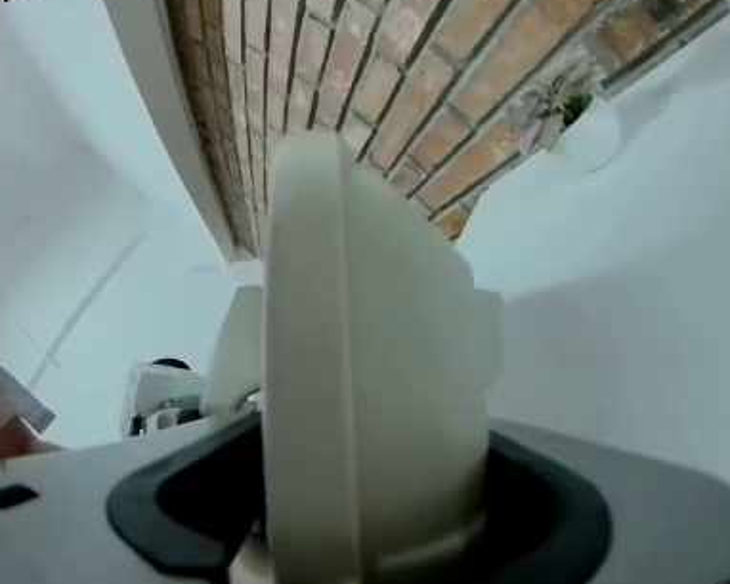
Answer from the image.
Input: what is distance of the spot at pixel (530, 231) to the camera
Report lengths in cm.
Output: 22.6 cm
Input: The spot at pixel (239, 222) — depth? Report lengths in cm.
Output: 134.7 cm
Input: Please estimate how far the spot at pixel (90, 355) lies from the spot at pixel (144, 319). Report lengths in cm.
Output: 54.2 cm
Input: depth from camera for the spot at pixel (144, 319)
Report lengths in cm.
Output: 174.2 cm
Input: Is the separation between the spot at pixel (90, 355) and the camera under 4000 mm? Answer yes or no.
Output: yes
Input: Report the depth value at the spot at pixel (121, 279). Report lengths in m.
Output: 1.719 m
